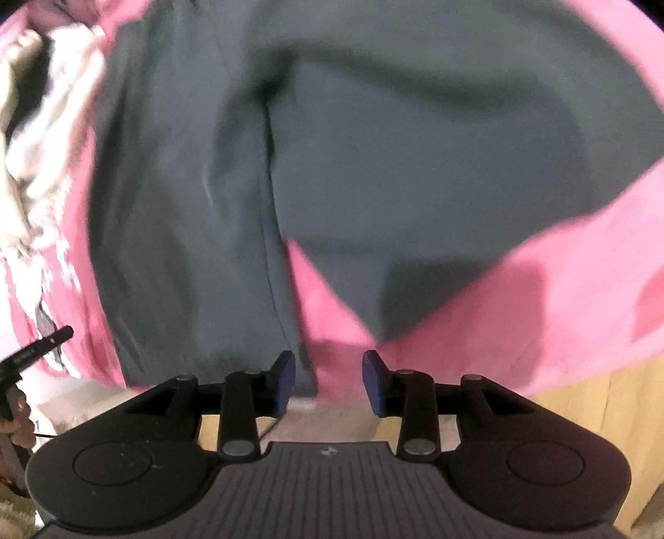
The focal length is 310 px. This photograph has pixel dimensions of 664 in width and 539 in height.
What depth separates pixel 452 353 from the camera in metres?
0.19

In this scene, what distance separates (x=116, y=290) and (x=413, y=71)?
14.78 inches

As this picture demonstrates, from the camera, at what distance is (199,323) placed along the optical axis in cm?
25.6

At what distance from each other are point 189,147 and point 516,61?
26.9cm

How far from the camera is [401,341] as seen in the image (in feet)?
0.65

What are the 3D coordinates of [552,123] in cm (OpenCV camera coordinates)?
(14.5, -10.4, 14.1)

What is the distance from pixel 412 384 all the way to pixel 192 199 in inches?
9.10

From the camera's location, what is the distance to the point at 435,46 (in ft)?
0.52

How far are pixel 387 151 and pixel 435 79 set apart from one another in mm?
64

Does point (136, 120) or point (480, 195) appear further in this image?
point (136, 120)

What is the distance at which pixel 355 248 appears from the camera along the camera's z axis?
0.656 ft

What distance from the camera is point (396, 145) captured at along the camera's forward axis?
0.18 m

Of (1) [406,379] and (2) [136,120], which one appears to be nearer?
(1) [406,379]

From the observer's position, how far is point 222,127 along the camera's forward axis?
0.703ft

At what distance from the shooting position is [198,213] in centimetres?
23.8

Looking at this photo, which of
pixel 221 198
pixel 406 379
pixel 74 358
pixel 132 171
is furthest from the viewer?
pixel 74 358

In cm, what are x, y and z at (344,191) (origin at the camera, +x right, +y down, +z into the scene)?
(1.0, -6.0, 19.5)

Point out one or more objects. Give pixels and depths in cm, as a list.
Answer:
- dark grey soft cloth garment [373,145]: 18.5 cm
